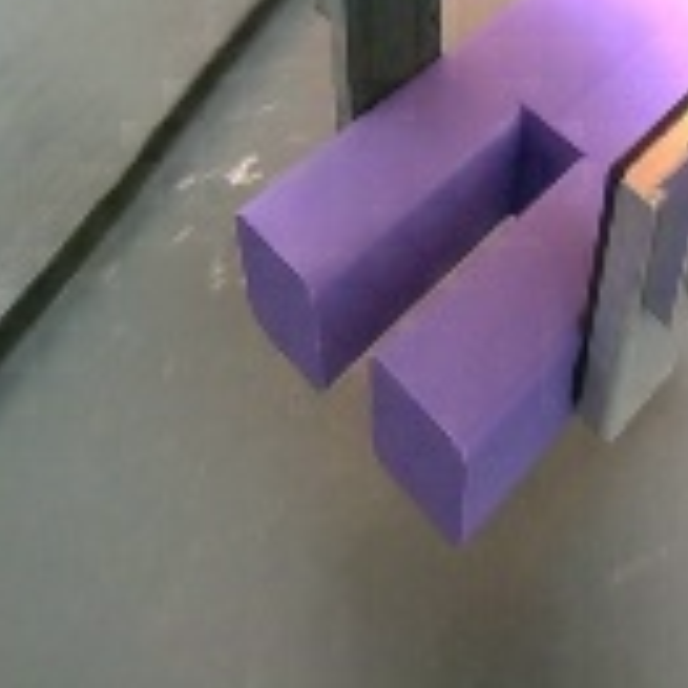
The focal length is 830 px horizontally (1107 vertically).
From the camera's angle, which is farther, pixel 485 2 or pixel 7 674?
pixel 485 2

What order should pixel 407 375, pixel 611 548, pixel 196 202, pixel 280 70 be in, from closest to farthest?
1. pixel 407 375
2. pixel 611 548
3. pixel 196 202
4. pixel 280 70

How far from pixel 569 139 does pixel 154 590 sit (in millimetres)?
126

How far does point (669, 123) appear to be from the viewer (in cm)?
11.2

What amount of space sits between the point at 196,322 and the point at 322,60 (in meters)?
0.10

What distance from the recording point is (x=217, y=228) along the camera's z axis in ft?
0.86

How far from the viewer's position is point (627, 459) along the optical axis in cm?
20.2

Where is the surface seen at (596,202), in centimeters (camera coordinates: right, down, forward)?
(4.5, -1.9, 14.3)

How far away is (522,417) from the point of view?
127mm

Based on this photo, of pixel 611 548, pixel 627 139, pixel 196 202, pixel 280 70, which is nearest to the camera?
pixel 627 139

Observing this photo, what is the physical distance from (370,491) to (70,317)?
4.02 inches

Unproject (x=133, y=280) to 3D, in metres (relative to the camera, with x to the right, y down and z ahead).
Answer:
(-0.062, -0.014, 0.256)

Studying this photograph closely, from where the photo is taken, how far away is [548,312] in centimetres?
13.1

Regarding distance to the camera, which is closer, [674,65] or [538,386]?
[538,386]

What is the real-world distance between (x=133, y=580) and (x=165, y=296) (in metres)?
0.07

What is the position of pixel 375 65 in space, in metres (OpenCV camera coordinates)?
(0.006, -0.039, 0.160)

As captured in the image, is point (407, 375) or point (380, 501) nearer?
point (407, 375)

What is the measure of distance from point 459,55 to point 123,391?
0.396ft

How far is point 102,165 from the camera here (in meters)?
0.26

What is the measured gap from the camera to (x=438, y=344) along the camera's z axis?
0.424ft

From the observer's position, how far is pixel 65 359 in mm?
244

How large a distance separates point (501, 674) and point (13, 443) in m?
0.14

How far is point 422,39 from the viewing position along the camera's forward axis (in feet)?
0.53
